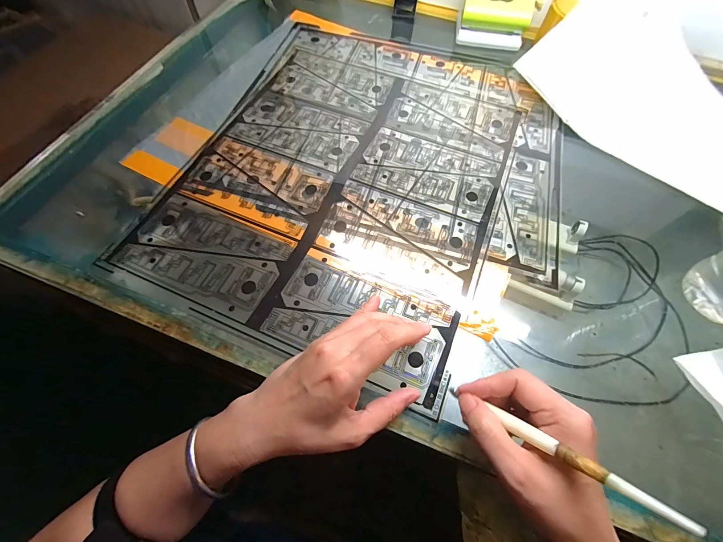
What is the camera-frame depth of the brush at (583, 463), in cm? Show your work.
Opposite edges: (495, 416), (707, 534)
Actual size across the line of sight ≈ 14.9 cm
Size in pixels = √((707 - 495)² + (534 - 416)²) = 243 px
Focal length ≈ 310 px
Distance from the camera = focal length · actual size / size in pixels = 310 · 14.9 / 243 = 19.0 cm
